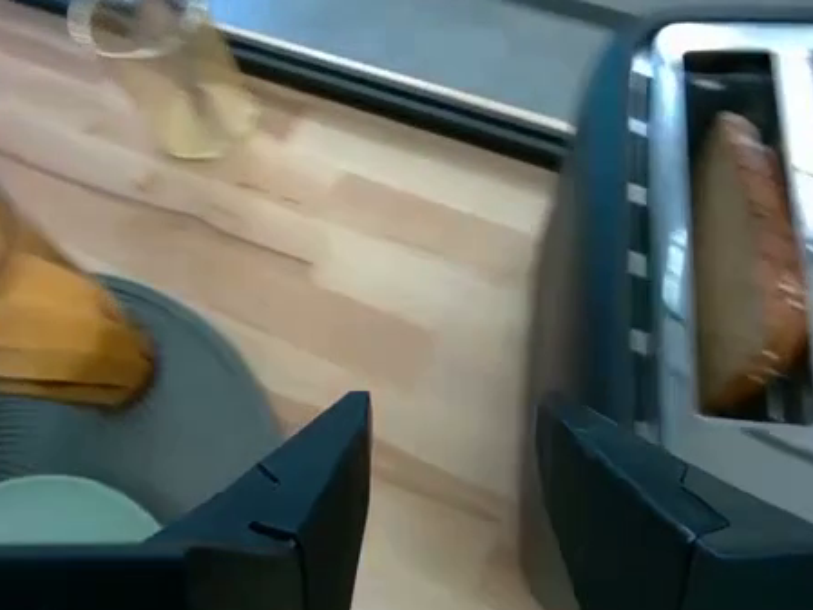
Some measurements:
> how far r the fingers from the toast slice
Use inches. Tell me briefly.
roughly 5 inches
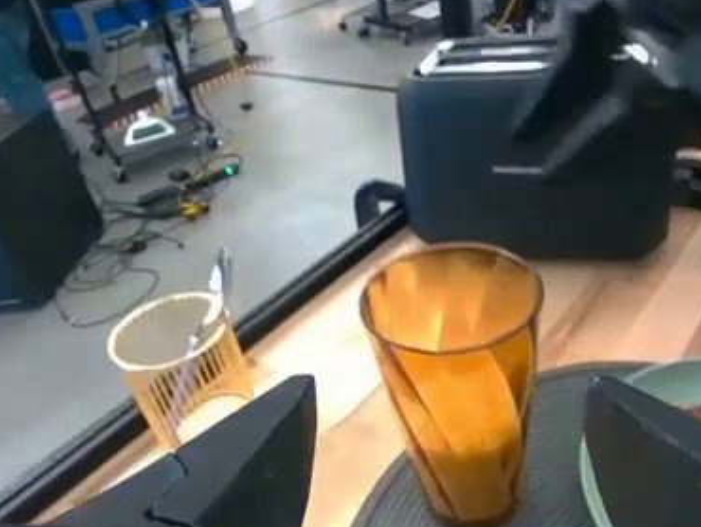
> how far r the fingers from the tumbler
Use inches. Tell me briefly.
roughly 7 inches
